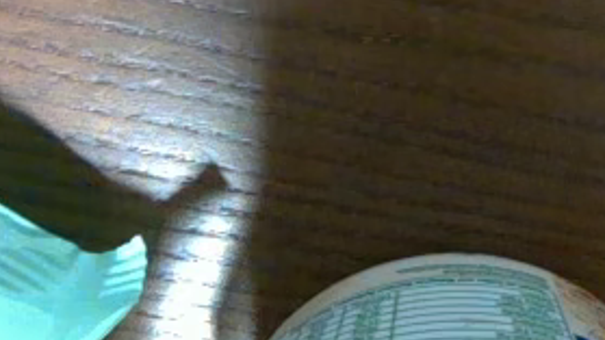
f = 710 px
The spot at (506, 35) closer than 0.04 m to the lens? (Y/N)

N

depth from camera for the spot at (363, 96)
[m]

About 0.097 m

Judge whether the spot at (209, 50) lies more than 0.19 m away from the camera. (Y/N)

N

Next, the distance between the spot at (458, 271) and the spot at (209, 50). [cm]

About 4.5 cm

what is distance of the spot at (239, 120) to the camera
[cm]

About 10.1 cm

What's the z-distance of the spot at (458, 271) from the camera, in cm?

About 9.0 cm

